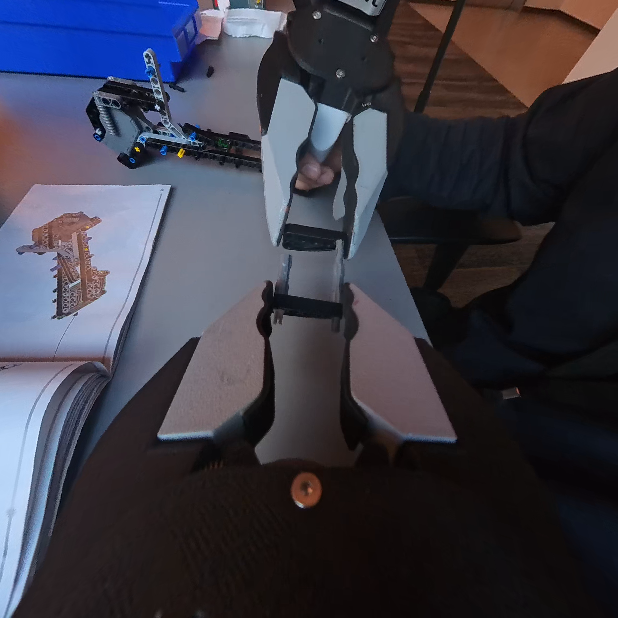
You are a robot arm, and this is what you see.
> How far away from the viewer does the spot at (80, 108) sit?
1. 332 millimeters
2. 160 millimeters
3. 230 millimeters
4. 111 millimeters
1.
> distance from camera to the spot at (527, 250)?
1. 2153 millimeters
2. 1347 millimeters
2.
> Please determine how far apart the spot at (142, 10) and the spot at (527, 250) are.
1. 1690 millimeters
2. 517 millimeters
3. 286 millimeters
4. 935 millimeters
1.
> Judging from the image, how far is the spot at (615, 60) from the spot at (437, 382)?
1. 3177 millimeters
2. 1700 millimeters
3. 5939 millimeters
1.
